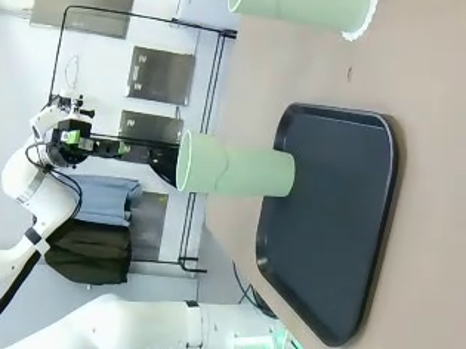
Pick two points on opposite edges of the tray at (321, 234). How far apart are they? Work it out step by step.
Real span ≈ 26.3 cm
Edge pixels: (304, 320), (345, 110)
Apparent span = √((345 - 304)² + (320 - 110)²) = 214 px
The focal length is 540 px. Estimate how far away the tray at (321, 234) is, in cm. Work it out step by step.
Depth = focal length · real span / apparent span = 540 · 26.3 / 214 = 66.4 cm
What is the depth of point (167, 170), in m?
4.148
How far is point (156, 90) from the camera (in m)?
4.161
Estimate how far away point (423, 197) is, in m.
0.481
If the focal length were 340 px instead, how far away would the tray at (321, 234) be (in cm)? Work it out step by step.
Depth = focal length · real span / apparent span = 340 · 26.3 / 214 = 41.8 cm
